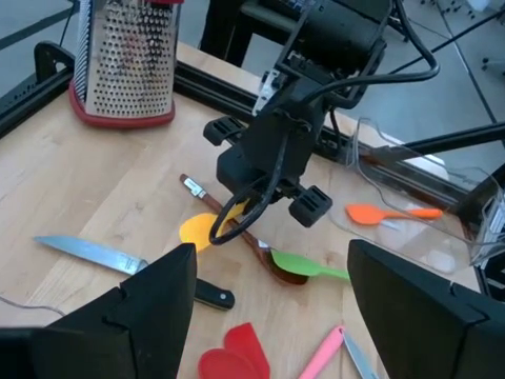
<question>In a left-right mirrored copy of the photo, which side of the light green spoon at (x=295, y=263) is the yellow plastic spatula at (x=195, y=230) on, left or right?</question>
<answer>right</answer>
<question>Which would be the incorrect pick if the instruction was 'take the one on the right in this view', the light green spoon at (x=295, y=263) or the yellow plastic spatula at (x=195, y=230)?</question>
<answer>the yellow plastic spatula</answer>
